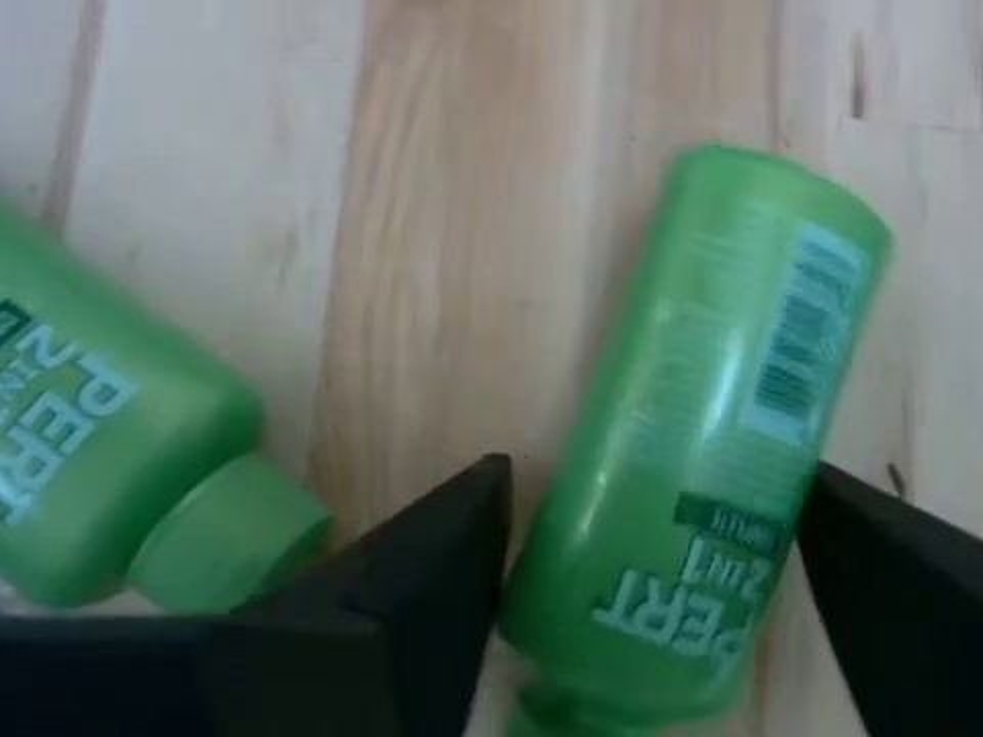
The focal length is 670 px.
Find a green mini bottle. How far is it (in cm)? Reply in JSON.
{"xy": [652, 561], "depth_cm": 8.3}
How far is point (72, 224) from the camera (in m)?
0.11
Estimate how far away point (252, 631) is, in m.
0.04
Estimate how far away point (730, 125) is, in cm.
12.3
